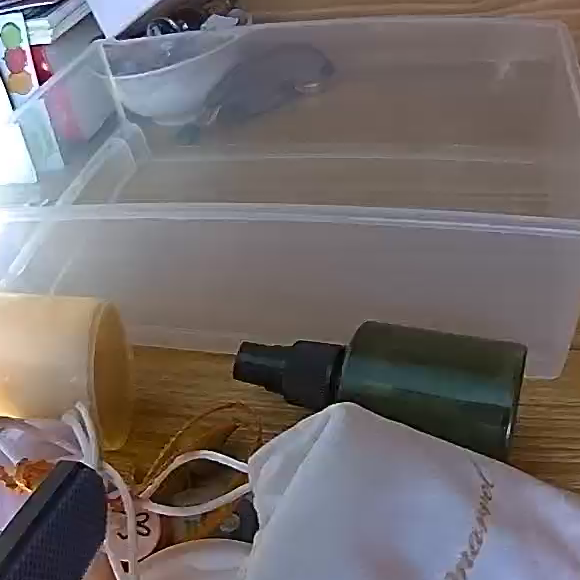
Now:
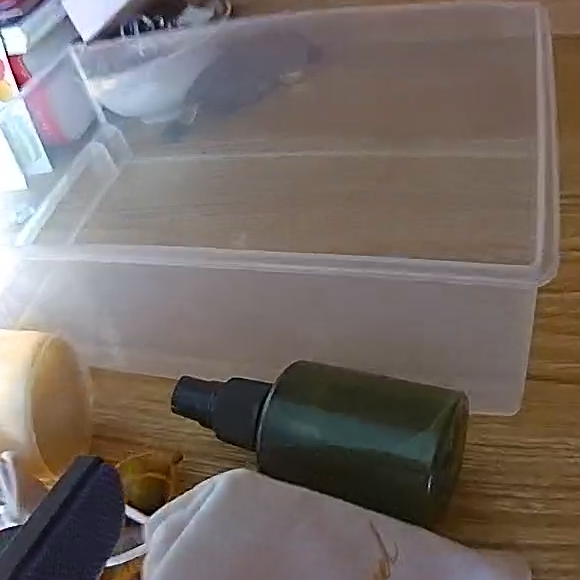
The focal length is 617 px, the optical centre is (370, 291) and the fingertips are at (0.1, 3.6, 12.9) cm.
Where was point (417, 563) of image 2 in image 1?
[511, 492]
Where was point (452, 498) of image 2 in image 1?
[511, 452]
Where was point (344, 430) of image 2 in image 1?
[417, 382]
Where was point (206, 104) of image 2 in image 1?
[224, 108]
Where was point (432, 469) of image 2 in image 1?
[509, 412]
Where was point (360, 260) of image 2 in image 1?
[426, 213]
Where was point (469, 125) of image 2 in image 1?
[488, 132]
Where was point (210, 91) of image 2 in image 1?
[229, 96]
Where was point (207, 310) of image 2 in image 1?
[264, 274]
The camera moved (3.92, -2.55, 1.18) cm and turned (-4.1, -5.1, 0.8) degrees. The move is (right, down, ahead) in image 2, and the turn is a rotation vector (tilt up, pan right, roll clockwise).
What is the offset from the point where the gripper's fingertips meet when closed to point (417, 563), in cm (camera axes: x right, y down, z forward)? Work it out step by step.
Match in image 1: (511, 492)
Lens distortion: large, but it mostly cancels out here
Without the rotation = (511, 492) rotated by (4.1, 5.1, -0.8) degrees = (569, 446)
Shift in x = 569 - 417 = 152 px
Pixels from centre = 569 - 370 = 199 px
Depth = (focal length * move right - pixels from centre * move ahead) / shift = (617 * 3.92 - 199 * 1.18) / 152 = (2418.64 - 234.82) / 152 = 2183.82 / 152 = 14.4 cm
Right of the camera ~ 1.2 cm
Down from the camera ~ 6.8 cm
Offset = (right, down, depth) - fingertips = (1.2, 6.8, 14.4) - (0.1, 3.6, 12.9) = (1.1, 3.2, 1.5) cm
Between the fingers? no
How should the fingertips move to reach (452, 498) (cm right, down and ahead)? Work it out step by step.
Match in image 1: (511, 452)
Lens distortion: small
Without the rotation = (511, 452) rotated by (4.1, 5.1, -0.8) degrees = (569, 407)
Shift in x = 569 - 452 = 117 px
Pixels from centre = 569 - 370 = 199 px
Depth = (focal length * move right - pixels from centre * move ahead) / shift = (617 * 3.92 - 199 * 1.18) / 117 = (2418.64 - 234.82) / 117 = 2183.82 / 117 = 18.7 cm
Right of the camera ~ 2.6 cm
Down from the camera ~ 6.6 cm
Offset = (right, down, depth) - fingertips = (2.6, 6.6, 18.7) - (0.1, 3.6, 12.9) = (2.5, 3.0, 5.8) cm
Between the fingers? no
